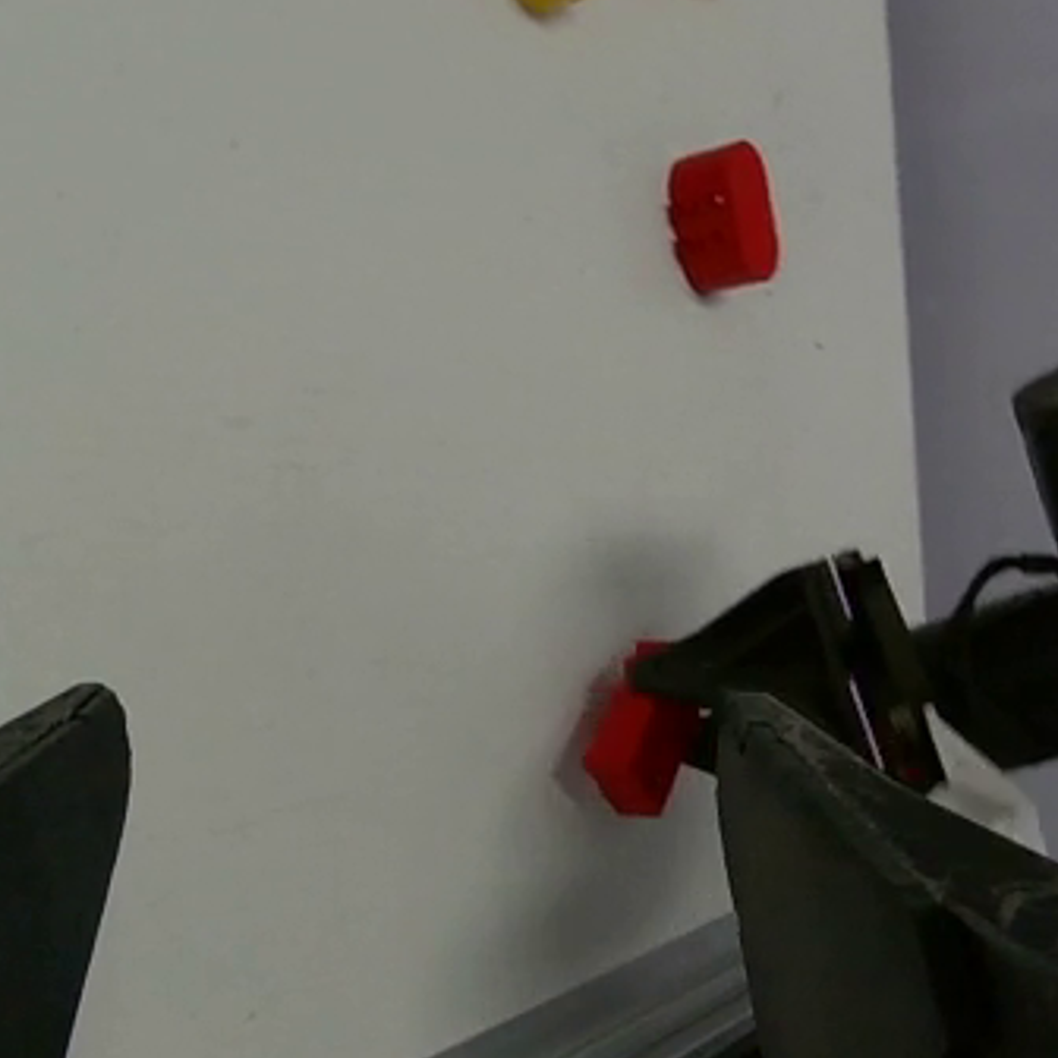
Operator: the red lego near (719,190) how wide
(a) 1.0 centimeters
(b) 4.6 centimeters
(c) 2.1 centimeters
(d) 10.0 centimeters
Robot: (b) 4.6 centimeters
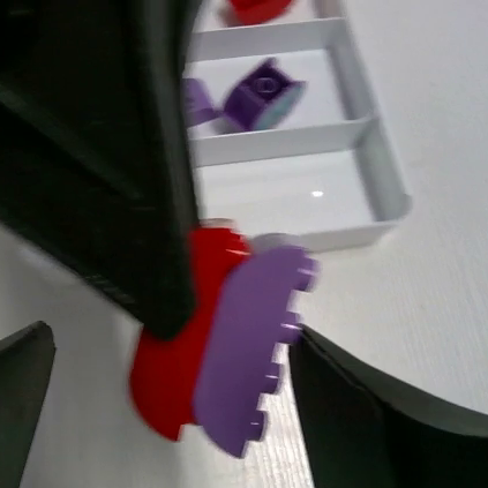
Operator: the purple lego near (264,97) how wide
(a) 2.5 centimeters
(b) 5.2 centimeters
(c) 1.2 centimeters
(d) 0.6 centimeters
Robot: (b) 5.2 centimeters
